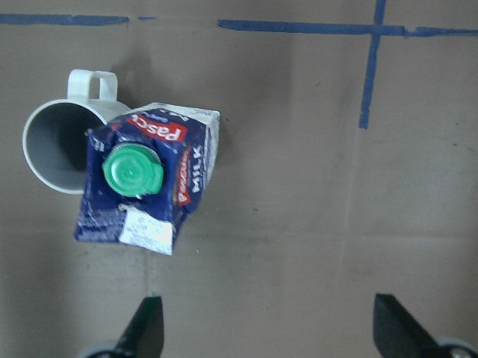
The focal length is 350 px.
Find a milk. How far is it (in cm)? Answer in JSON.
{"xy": [146, 183], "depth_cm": 21.4}
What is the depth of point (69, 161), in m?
0.34
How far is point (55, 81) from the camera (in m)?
0.38
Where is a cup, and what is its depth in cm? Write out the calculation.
Position in the image: (56, 146)
Edges: (40, 180), (103, 71)
Apparent span = √((103 − 40)² + (180 − 71)²) = 126 px
Real span ≈ 11.9 cm
Distance from the camera = focal length × real span / apparent span = 350 × 11.9 / 126 = 33.1 cm
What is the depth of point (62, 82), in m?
0.38
